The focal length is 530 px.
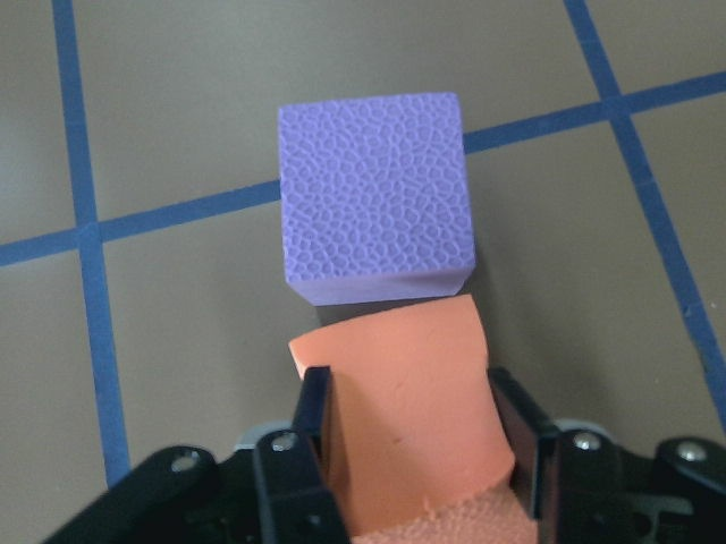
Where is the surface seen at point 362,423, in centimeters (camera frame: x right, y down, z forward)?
(-0.3, 4.1, 14.3)

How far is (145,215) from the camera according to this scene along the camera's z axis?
0.768 ft

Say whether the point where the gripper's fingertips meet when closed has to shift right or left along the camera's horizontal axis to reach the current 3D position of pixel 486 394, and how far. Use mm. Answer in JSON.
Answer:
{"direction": "right", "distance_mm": 20}

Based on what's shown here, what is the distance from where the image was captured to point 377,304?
0.724 ft

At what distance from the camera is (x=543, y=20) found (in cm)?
24.9

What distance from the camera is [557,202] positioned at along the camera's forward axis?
0.229m

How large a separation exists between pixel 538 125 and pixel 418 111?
0.293ft

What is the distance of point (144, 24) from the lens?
257mm

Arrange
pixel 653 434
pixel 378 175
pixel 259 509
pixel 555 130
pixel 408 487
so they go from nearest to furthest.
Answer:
pixel 259 509
pixel 408 487
pixel 378 175
pixel 653 434
pixel 555 130

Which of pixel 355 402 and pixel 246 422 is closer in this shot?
pixel 355 402

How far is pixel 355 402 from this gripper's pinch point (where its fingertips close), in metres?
0.020

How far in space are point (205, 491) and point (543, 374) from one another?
5.89 inches

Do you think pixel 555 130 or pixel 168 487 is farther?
pixel 555 130

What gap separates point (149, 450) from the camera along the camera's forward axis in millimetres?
212

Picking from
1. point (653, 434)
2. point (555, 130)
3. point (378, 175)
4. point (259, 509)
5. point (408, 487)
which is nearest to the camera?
point (259, 509)

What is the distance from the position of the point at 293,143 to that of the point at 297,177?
12mm

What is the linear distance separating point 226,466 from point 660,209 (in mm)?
204

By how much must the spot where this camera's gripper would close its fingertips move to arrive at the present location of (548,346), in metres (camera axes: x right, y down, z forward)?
(0.060, -0.008, 0.056)

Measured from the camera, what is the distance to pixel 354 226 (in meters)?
0.164

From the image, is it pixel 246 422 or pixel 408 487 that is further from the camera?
pixel 246 422

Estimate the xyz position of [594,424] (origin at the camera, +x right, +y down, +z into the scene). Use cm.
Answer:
(8.7, 6.1, 20.8)

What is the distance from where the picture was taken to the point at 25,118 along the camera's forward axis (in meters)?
0.248

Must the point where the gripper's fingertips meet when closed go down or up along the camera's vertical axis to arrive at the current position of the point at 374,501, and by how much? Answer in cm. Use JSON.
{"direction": "down", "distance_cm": 1.8}

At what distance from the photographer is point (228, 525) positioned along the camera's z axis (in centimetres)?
10.0

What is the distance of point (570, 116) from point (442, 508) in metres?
0.182

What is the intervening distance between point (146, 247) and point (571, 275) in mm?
182

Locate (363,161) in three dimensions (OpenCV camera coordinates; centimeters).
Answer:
(-0.3, -3.5, 16.9)
